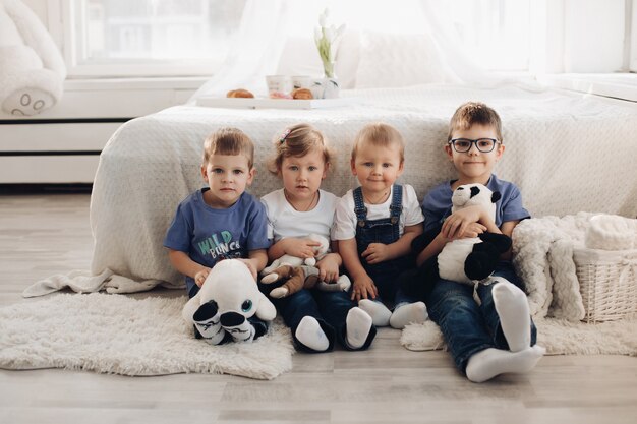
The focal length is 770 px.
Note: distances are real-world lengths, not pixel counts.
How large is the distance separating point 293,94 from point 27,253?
1222 mm

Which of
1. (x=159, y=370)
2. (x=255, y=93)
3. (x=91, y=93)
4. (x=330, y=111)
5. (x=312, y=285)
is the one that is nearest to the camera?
(x=159, y=370)

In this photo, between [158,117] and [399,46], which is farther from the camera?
[399,46]

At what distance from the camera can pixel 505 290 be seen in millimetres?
1719

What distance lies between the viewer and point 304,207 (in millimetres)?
2387

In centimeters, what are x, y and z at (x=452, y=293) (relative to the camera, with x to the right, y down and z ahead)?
(36, 22, 209)

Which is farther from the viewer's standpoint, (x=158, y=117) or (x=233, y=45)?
(x=233, y=45)

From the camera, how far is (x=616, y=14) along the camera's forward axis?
3967 mm

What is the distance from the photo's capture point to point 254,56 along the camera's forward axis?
386cm

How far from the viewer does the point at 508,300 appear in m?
1.72

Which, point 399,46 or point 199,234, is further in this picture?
point 399,46

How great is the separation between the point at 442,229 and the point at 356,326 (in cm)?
45

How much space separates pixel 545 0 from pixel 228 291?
290 centimetres

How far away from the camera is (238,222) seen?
2311 mm

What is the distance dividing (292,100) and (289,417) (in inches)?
65.6

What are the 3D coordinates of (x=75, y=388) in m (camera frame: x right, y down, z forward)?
(-0.55, 0.40, 1.76)

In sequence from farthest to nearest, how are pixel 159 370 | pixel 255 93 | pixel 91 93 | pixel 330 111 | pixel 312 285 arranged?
pixel 91 93 > pixel 255 93 > pixel 330 111 > pixel 312 285 > pixel 159 370

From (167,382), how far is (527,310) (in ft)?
2.74

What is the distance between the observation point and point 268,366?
1818mm

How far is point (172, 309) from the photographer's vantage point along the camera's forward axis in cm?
228

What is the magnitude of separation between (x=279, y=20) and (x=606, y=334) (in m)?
2.44

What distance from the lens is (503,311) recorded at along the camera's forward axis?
1.73 metres

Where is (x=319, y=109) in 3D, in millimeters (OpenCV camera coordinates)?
(2, -394, 2969)
